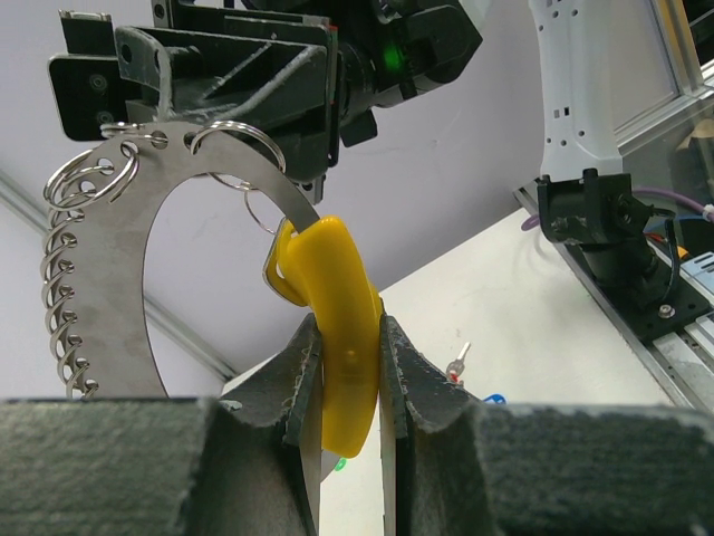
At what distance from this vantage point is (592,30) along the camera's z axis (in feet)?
1.290

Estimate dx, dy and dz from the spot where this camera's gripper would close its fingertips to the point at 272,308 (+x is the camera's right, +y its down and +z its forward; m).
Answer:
(-0.176, 0.057, 0.758)

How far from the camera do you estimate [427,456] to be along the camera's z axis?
0.159 ft

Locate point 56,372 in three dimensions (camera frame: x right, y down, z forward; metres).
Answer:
(-0.483, 0.160, 0.693)

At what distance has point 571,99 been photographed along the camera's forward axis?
415 millimetres

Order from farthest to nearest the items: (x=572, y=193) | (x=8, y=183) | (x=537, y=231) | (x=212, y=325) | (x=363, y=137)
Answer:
(x=212, y=325) > (x=8, y=183) > (x=537, y=231) > (x=572, y=193) > (x=363, y=137)

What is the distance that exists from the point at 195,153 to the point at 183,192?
2.300ft

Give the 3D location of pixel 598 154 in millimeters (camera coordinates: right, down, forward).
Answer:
(229, -112, 412)

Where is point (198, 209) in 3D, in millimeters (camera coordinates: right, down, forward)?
(-287, -113, 786)

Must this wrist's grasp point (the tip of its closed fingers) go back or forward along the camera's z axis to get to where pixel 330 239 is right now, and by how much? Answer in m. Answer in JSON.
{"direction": "back", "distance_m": 0.032}

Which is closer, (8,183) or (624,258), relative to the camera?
(624,258)

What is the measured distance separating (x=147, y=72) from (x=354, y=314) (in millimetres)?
148

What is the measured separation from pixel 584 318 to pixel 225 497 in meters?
0.524

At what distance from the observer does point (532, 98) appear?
2.261 feet

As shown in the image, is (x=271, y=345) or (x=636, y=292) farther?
(x=271, y=345)

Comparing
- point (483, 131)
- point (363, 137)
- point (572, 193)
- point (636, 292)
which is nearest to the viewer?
point (363, 137)

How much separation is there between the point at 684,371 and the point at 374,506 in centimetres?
34.1

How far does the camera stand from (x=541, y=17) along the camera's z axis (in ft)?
1.352

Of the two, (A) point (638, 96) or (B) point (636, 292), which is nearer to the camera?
(B) point (636, 292)

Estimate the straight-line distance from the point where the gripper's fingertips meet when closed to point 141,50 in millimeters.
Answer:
150

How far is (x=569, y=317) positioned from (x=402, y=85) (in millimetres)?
355

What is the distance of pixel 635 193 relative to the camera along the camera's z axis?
58.4 cm

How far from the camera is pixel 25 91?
26.67 inches

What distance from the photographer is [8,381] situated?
631 mm

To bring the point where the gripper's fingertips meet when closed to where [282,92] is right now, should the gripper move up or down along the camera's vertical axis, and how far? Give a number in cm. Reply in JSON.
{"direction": "up", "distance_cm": 8.0}

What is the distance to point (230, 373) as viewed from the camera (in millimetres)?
1002

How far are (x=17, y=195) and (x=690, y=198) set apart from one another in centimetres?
104.6
